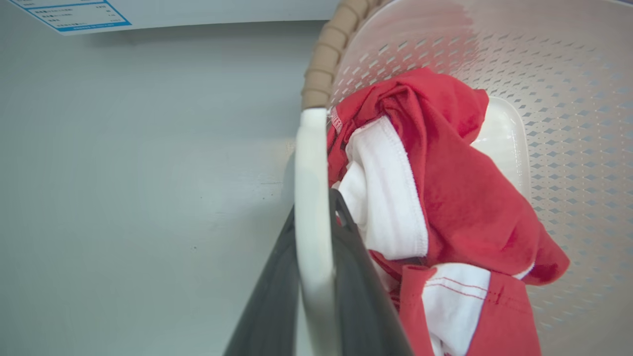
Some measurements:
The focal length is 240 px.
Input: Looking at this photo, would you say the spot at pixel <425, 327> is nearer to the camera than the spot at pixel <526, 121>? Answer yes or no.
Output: yes
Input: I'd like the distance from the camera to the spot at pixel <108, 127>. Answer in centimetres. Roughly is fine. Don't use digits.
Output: twenty-one centimetres
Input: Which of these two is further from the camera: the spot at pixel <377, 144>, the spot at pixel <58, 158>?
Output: the spot at pixel <58, 158>
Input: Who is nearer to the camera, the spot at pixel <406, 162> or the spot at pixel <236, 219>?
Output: the spot at pixel <406, 162>
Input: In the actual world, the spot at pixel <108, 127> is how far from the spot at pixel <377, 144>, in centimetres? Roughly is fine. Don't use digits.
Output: twenty-four centimetres
